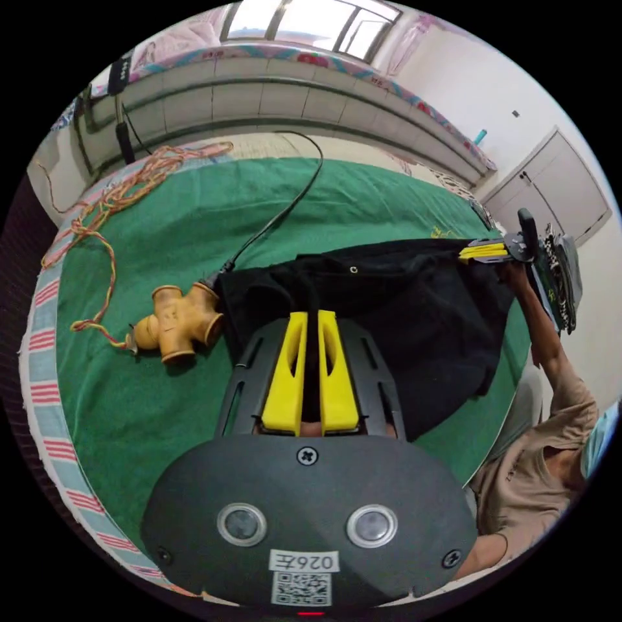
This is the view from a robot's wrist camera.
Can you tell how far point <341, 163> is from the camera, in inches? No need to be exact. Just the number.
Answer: 12
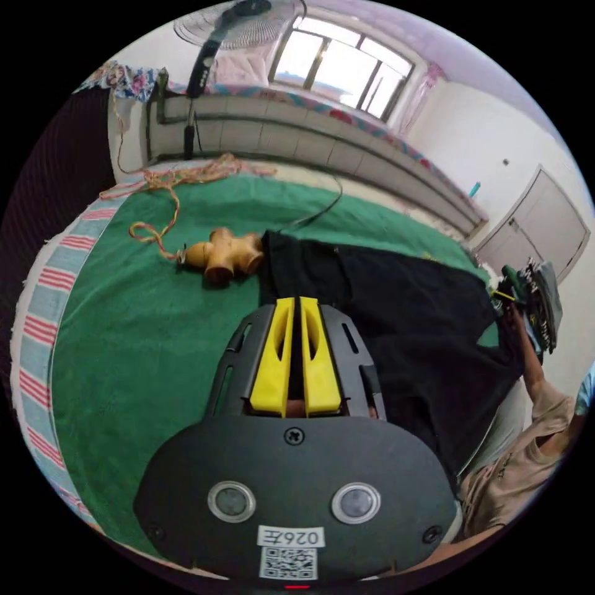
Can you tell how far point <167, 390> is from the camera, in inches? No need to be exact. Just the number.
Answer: 5
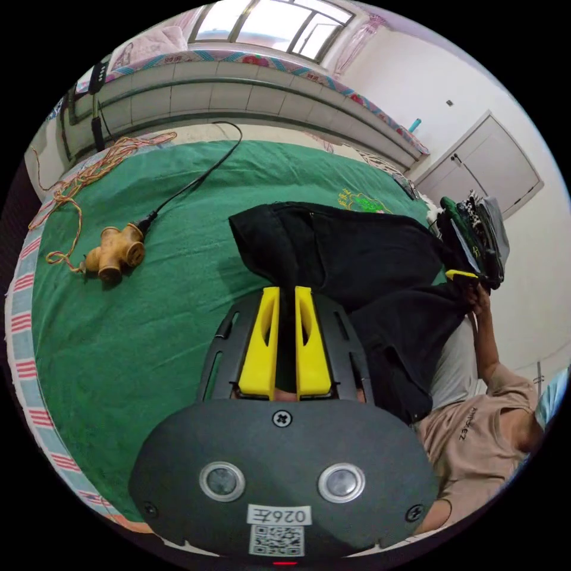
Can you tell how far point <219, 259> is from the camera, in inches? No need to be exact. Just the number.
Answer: 8
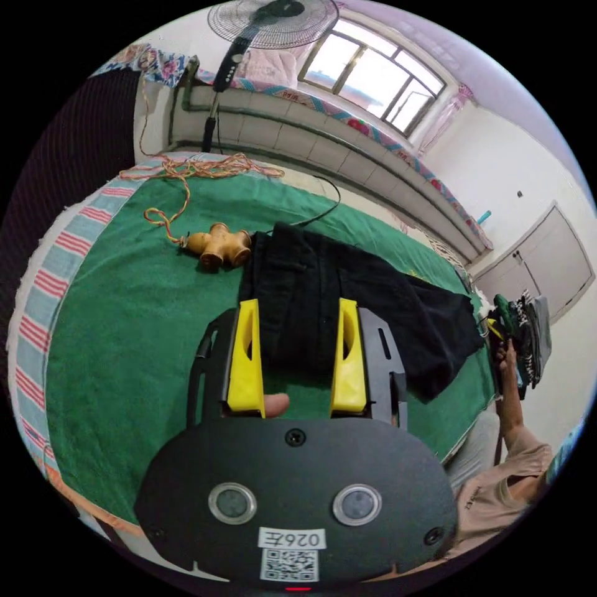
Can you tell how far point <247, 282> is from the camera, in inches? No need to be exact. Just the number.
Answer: 9
